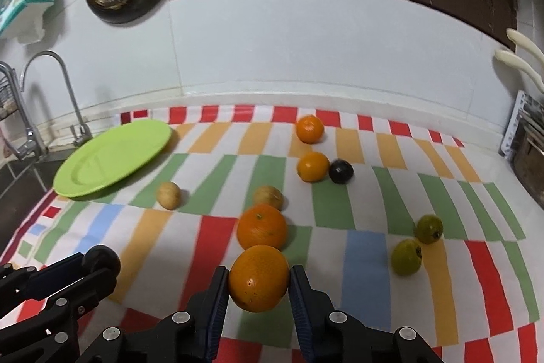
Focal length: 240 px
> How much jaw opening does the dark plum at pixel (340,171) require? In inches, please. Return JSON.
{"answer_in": 1.1}
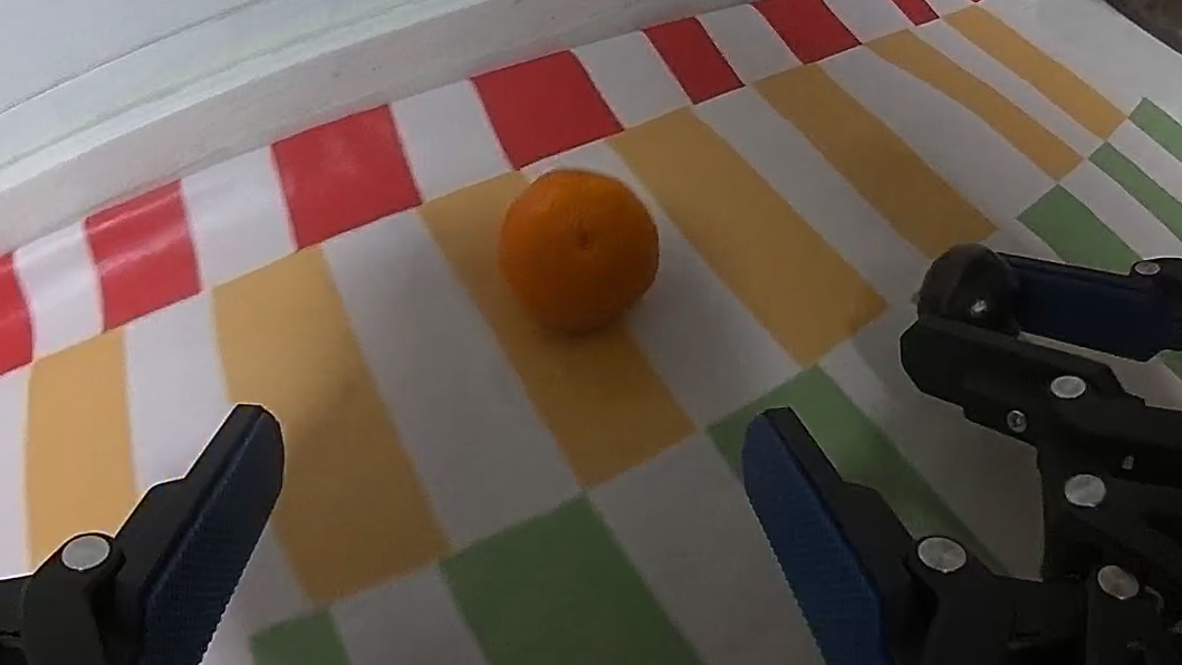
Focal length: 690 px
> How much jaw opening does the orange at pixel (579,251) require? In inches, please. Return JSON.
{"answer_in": 1.6}
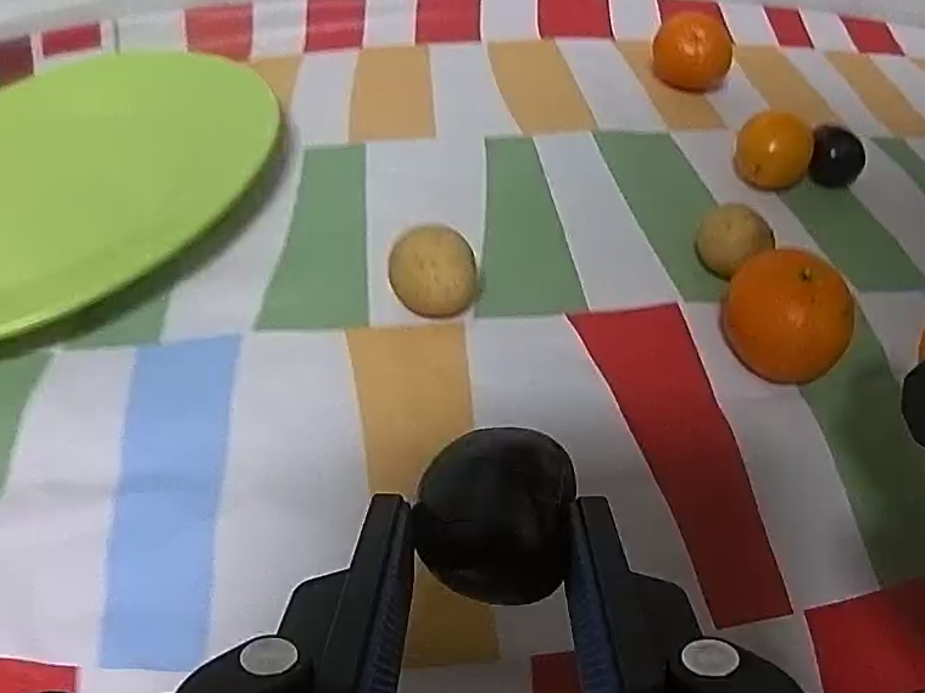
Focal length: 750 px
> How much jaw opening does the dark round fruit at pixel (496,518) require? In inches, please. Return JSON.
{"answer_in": 1.0}
